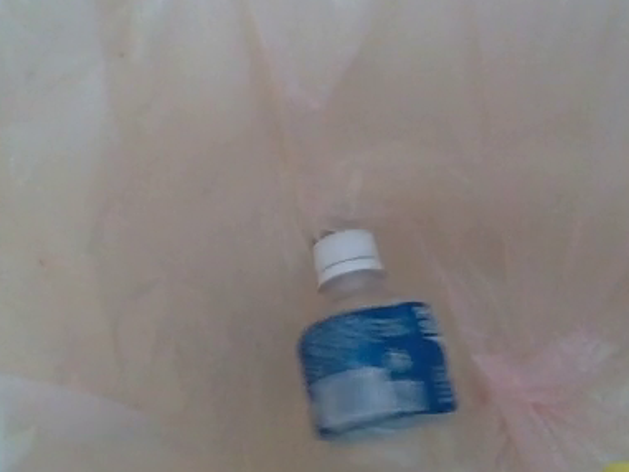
Depth of the surface at <543, 195> from the viewer (inches)? -> 10.7
Could you estimate how far the surface at <156, 243> is from the camera (inches)? -> 8.3
Let me know the depth of the surface at <116, 230>. Answer in inches. -> 7.6
Is the gap between the camera and the surface at <499, 162> smaller than 14 inches? Write 1 for yes and 0 for no. -> 1
What's the straight distance from the surface at <96, 17> over to the surface at <156, 243> (inches)? -> 3.0
